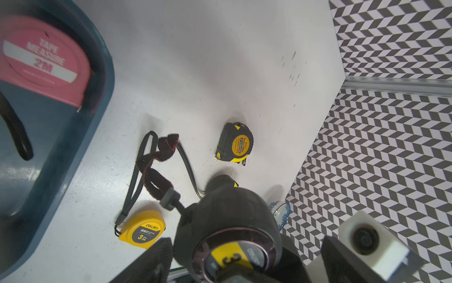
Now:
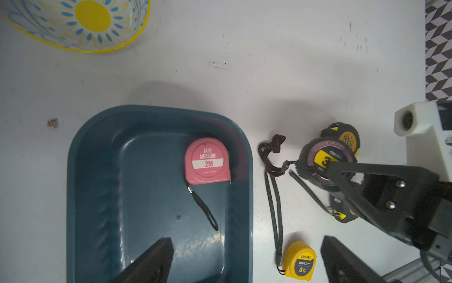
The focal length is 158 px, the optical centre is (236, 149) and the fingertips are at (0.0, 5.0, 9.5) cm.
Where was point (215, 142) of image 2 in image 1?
[72, 46]
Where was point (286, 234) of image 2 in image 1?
[143, 199]
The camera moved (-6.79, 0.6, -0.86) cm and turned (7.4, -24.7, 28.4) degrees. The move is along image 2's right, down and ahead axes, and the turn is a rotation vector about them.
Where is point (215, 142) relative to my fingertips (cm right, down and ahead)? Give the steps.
In image 1: (72, 46)
Lens distortion: small
Without the rotation = (72, 46) rotated by (-7.4, 24.7, -28.4) degrees = (162, 144)
Disparity in x = 162 - 215 = -53 px
Pixels from centre = 162 - 236 = -74 px
Depth = (focal length * move right - pixels from centre * move ahead) / disparity = (158 * (-6.79) - (-74) * (-0.86)) / (-53) = (-1072.82 - 63.64) / (-53) = -1136.46 / (-53) = 21.4 cm
Right of the camera = (x - centre x) * depth / focal length = (215 - 236) * 21.4 / 158 = -2.8 cm
Down from the camera = (y - centre y) * depth / focal length = (142 - 149) * 21.4 / 158 = -0.9 cm
From the fingertips = (right, down, depth) - fingertips = (-2.8, -0.9, 21.4) - (0.0, 5.0, 9.5) = (-2.8, -5.9, 11.9) cm
Between the fingers? no
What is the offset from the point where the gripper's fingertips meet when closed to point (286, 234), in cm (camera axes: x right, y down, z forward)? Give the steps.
In image 1: (143, 199)
Lens distortion: small
Without the rotation = (143, 199) rotated by (-7.4, 24.7, -28.4) degrees = (251, 236)
Disparity in x = 251 - 286 = -35 px
Pixels from centre = 251 - 236 = 15 px
Depth = (focal length * move right - pixels from centre * move ahead) / disparity = (158 * (-6.79) - 15 * (-0.86)) / (-35) = (-1072.82 - (-12.9)) / (-35) = -1059.92 / (-35) = 30.3 cm
Right of the camera: about 9.5 cm
Down from the camera: about 15.1 cm
From the fingertips = (right, down, depth) - fingertips = (9.5, 15.1, 30.3) - (0.0, 5.0, 9.5) = (9.5, 10.1, 20.8) cm
Between the fingers? no
